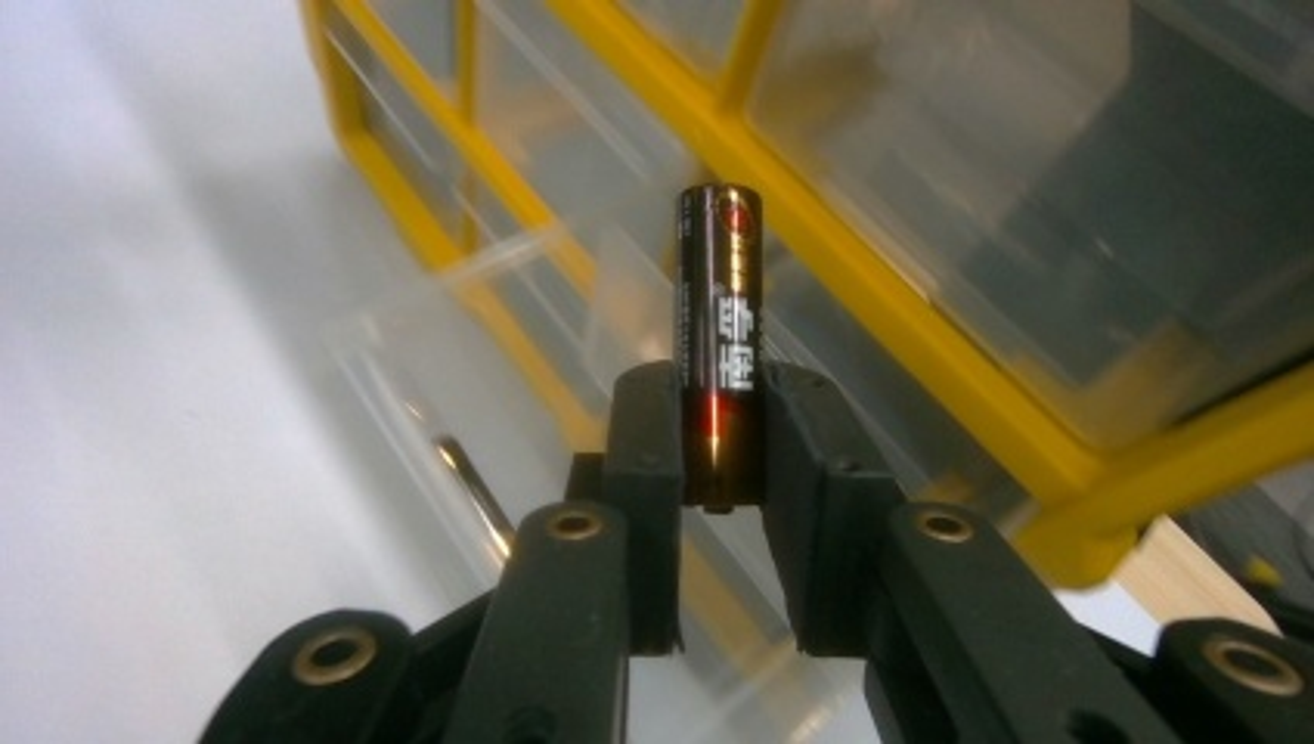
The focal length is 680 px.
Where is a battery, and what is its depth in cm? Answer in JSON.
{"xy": [717, 224], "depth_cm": 11.9}
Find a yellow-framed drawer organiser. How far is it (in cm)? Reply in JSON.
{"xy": [1027, 162], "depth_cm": 12.6}
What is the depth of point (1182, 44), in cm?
10.4
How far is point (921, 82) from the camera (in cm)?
13.4
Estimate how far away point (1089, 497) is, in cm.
13.2
